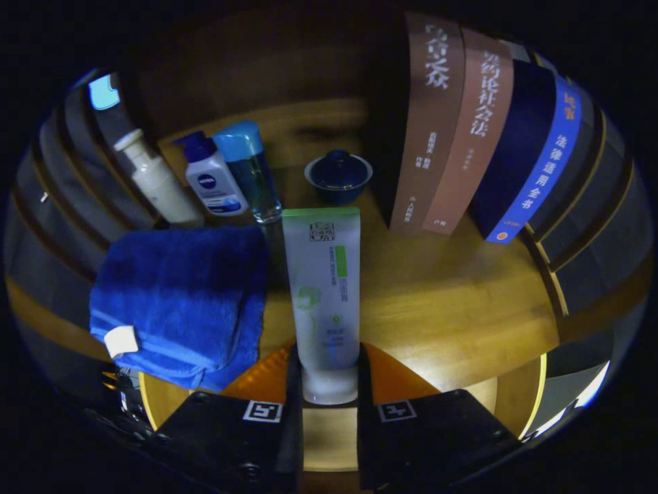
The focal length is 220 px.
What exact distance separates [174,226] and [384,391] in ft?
0.98

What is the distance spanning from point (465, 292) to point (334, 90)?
1.016 ft

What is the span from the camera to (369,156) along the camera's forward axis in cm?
30.7

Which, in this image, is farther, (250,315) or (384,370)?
(250,315)

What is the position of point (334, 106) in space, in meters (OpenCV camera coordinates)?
(0.007, -0.213, 0.239)

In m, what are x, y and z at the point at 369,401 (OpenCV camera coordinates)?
(0.016, 0.070, 0.068)

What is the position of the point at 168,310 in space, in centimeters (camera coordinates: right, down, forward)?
(-12.9, 5.6, 13.9)

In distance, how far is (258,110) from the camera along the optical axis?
237 millimetres

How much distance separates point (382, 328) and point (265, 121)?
0.32m

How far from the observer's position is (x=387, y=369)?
95 millimetres

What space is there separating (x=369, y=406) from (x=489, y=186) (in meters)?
0.26

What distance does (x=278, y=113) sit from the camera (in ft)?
0.81

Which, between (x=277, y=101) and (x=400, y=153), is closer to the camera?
(x=400, y=153)

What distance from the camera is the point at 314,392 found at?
0.351ft

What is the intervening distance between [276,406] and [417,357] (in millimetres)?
146

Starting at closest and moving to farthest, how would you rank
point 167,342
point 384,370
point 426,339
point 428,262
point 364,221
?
point 384,370
point 167,342
point 426,339
point 428,262
point 364,221

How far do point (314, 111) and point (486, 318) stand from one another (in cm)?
34.4

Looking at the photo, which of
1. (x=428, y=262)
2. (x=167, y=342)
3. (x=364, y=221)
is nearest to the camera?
(x=167, y=342)

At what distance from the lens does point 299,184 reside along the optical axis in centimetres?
30.3

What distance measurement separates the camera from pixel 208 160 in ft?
0.65

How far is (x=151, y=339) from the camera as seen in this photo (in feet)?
0.42

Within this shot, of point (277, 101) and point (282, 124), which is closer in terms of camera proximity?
point (277, 101)

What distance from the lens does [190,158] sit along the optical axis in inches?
7.52
